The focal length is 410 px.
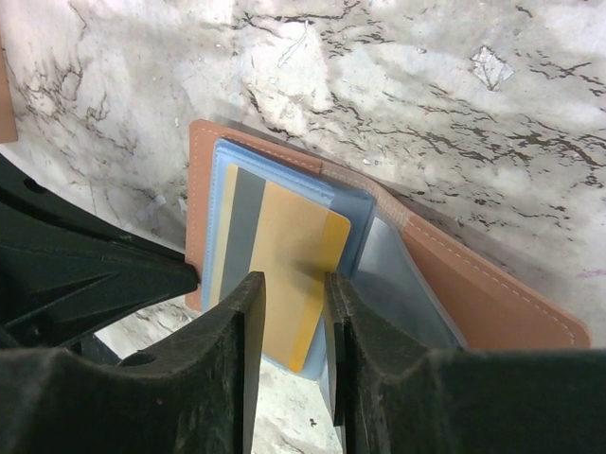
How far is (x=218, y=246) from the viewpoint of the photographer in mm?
180

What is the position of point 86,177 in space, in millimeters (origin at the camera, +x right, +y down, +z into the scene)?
(-142, -33, 272)

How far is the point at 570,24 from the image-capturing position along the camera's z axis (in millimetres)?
99

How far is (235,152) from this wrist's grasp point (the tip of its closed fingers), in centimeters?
5.3

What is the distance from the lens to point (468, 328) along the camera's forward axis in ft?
0.40

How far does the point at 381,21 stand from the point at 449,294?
0.286 ft

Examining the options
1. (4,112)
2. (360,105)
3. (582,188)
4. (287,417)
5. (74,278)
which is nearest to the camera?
(582,188)

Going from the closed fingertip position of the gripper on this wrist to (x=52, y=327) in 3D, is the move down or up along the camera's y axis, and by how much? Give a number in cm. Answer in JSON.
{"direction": "down", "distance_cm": 2.7}

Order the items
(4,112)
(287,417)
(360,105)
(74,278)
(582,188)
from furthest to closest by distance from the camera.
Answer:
(4,112)
(287,417)
(74,278)
(360,105)
(582,188)

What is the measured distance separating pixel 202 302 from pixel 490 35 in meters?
0.17

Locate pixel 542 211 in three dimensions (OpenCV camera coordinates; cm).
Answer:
(7.0, -0.5, 11.7)

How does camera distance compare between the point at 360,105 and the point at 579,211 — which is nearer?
the point at 579,211

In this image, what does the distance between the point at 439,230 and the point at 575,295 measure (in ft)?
0.14

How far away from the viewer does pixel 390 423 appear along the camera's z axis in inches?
2.00

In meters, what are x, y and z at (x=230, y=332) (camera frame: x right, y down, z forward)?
(-0.016, 0.023, 0.091)

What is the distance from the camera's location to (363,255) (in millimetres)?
146

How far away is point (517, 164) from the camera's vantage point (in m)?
0.12

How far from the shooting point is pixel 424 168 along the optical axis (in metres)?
0.13

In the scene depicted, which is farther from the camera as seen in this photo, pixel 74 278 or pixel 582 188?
pixel 74 278

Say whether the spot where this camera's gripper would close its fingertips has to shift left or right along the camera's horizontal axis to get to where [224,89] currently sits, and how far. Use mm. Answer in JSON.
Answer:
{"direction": "left", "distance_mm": 30}

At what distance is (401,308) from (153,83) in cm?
15.8

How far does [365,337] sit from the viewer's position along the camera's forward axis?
85 mm

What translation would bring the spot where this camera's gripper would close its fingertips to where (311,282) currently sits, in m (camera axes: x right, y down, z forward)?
(0.006, 0.002, 0.011)

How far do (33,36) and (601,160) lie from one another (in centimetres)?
30.1

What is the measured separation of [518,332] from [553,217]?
0.114 feet

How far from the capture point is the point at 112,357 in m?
0.35

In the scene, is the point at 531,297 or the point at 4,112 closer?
the point at 531,297
